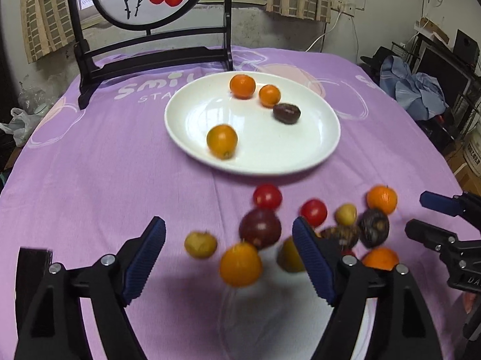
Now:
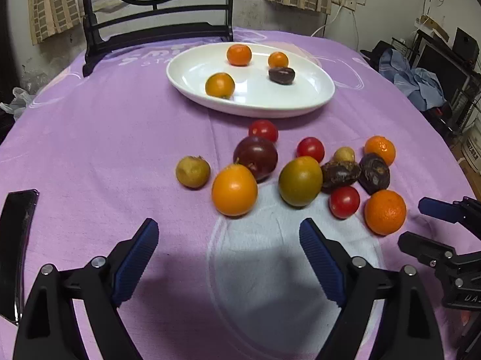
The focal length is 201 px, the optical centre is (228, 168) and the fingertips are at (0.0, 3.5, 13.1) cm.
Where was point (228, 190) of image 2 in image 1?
[235, 268]
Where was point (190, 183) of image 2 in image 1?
[199, 255]
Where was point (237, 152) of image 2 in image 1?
[242, 227]
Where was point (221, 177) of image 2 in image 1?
[227, 257]
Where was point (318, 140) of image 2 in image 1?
[322, 202]
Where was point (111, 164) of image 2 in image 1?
[119, 230]
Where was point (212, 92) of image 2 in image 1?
[214, 149]
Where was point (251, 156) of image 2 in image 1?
[255, 234]
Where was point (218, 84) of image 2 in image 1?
[219, 139]
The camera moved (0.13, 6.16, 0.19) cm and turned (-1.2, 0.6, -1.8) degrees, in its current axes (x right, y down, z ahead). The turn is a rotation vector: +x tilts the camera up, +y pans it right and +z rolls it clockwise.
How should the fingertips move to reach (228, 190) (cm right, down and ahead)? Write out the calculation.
Match in image 1: (235, 268)
Lens distortion: too large to triangulate
Depth by eye ≈ 14.1 cm
Right of the camera = (x - centre x) × depth / focal length = (228 - 228) × 14.1 / 201 = 0.0 cm
Down from the camera = (y - centre y) × depth / focal length = (190 - 168) × 14.1 / 201 = 1.5 cm
From the fingertips = (right, down, depth) - fingertips = (0.0, 1.5, 14.1) - (0.0, 3.5, 13.1) = (0.0, -2.0, 1.0) cm
Between the fingers? no
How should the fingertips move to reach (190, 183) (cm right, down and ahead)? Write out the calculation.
Match in image 1: (199, 255)
Lens distortion: too large to triangulate
Depth by eye ≈ 16.3 cm
Right of the camera = (x - centre x) × depth / focal length = (190 - 228) × 16.3 / 201 = -3.1 cm
Down from the camera = (y - centre y) × depth / focal length = (183 - 168) × 16.3 / 201 = 1.2 cm
From the fingertips = (right, down, depth) - fingertips = (-3.1, 1.2, 16.3) - (0.0, 3.5, 13.1) = (-3.1, -2.3, 3.2) cm
Between the fingers? no
